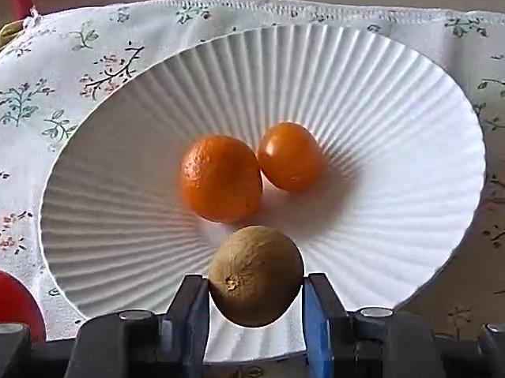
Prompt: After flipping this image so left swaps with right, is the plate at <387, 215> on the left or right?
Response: left

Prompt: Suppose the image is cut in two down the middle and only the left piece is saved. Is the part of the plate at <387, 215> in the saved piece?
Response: no

